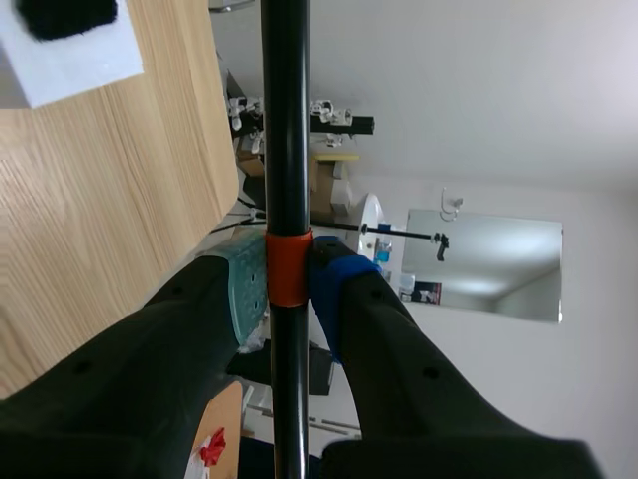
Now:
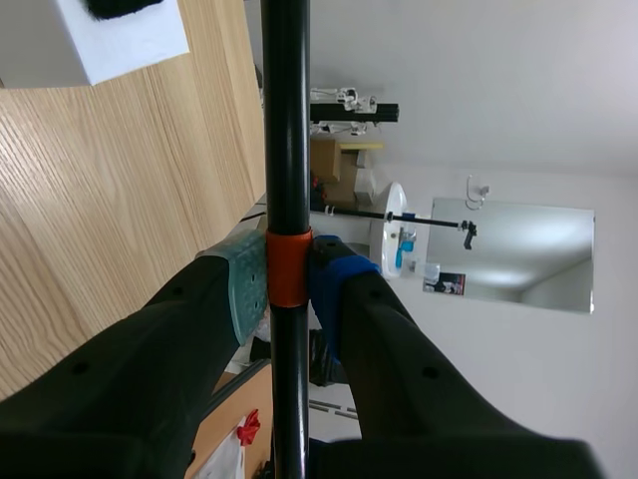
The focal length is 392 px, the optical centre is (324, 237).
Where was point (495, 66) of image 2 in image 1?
[467, 82]
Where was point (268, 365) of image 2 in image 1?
[235, 382]
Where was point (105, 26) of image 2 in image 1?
[48, 47]
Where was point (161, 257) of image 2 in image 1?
[119, 276]
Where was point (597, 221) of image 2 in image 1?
[565, 233]
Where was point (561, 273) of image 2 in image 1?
[532, 284]
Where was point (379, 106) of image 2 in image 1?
[354, 118]
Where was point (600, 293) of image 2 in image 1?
[569, 303]
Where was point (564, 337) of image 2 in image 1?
[535, 346]
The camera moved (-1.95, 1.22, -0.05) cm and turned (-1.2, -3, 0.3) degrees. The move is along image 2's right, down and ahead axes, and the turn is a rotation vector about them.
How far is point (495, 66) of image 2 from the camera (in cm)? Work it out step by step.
In image 1: (467, 82)
Lens distortion: small
With the camera's turn undone = (467, 82) rotated by (1.2, 3, -0.3) degrees = (491, 68)
Shift in x = 491 - 495 = -4 px, too small to triangulate
Estimated depth: about 156.1 cm
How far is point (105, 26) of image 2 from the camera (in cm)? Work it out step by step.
In image 1: (48, 47)
Lens distortion: small
With the camera's turn undone = (48, 47) rotated by (1.2, 3, -0.3) degrees = (74, 45)
Shift in x = 74 - 105 = -31 px
Pixels from centre = 74 - 324 = -250 px
Depth = (focal length * move right - pixels from centre * move ahead) / shift = (392 * (-1.95) - (-250) * (-0.05)) / (-31) = (-764.4 - 12.5) / (-31) = -776.9 / (-31) = 25.1 cm
